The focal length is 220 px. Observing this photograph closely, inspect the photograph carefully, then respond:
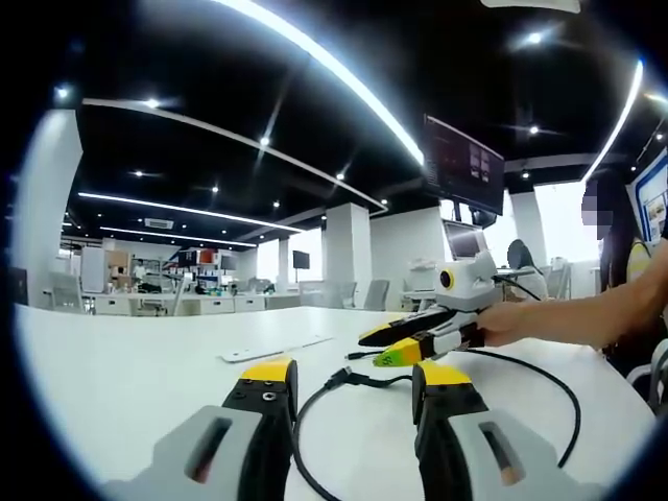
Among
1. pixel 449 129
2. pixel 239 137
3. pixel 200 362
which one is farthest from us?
pixel 239 137

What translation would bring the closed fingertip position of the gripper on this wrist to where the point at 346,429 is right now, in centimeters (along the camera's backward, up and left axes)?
(-3.6, -11.0, 0.4)

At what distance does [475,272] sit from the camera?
0.801 ft

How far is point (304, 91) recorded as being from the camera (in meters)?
1.88

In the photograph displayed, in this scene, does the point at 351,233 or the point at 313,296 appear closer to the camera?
the point at 313,296

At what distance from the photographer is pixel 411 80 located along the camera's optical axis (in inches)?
66.92

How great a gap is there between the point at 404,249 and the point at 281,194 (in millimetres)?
2976

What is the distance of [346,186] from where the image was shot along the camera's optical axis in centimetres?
386.2

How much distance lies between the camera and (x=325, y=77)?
1718 mm

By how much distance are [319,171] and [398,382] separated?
3411 mm

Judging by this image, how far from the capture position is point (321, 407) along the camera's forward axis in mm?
202

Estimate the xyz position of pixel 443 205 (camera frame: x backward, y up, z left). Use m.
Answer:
(-4.565, 1.185, -2.031)

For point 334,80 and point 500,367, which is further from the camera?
point 334,80

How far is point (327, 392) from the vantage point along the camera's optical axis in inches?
9.40

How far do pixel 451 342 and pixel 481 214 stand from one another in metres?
1.75

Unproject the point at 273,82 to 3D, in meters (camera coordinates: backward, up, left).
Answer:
(-1.676, 1.853, 0.833)

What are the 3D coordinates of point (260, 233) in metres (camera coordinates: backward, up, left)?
(-5.843, 0.697, 2.611)

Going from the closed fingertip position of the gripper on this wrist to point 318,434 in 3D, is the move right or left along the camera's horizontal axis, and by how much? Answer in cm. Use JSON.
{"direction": "left", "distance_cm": 2.8}

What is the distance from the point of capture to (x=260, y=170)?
3.37 metres

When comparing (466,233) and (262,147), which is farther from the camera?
(262,147)

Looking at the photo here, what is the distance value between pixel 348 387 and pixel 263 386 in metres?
0.22

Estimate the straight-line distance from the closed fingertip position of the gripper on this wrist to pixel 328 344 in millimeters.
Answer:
370

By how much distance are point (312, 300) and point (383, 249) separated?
3208 millimetres

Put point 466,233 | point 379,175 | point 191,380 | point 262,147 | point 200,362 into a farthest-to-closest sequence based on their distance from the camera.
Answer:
point 379,175 → point 262,147 → point 466,233 → point 200,362 → point 191,380

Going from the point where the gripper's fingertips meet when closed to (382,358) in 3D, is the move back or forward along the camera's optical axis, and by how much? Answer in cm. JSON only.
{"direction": "forward", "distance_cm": 8.4}

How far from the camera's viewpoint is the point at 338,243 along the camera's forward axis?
456.0 cm

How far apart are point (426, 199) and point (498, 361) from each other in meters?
4.89
